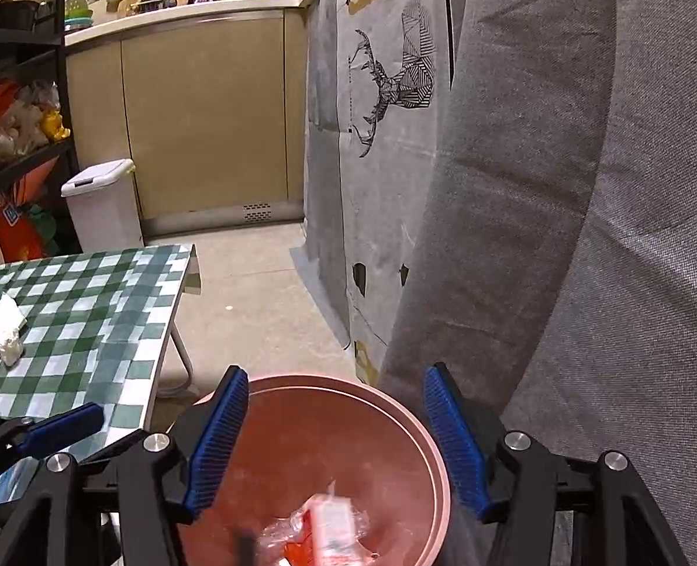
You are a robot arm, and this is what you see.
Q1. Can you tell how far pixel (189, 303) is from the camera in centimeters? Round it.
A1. 93 centimetres

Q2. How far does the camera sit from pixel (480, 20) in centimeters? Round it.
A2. 17 centimetres

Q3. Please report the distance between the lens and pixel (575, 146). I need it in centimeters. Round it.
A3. 16 centimetres

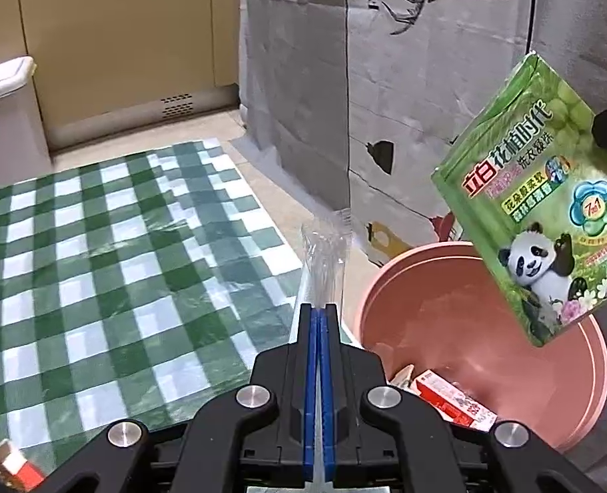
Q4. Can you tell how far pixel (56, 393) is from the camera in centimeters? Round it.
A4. 24 centimetres

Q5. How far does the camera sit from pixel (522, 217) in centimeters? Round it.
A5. 19 centimetres

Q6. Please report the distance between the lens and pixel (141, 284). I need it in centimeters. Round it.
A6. 32 centimetres

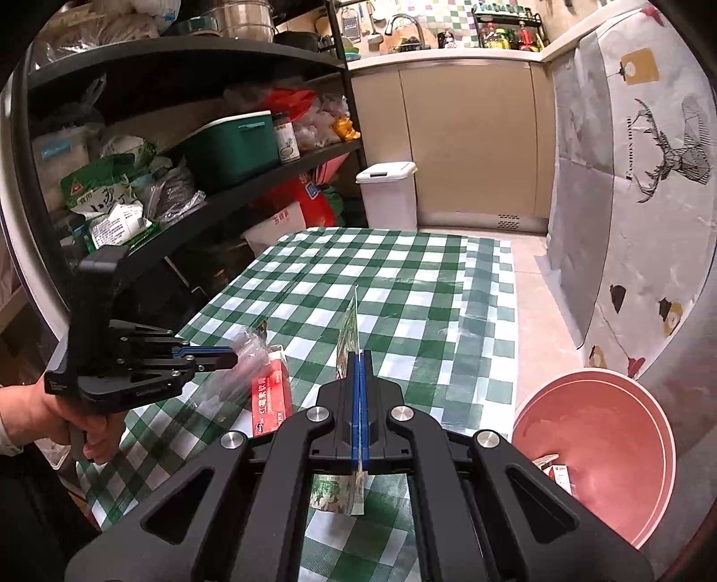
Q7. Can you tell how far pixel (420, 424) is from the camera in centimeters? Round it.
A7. 7 centimetres

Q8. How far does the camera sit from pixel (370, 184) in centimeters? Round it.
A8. 96 centimetres

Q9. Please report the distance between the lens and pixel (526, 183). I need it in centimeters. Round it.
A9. 95 centimetres

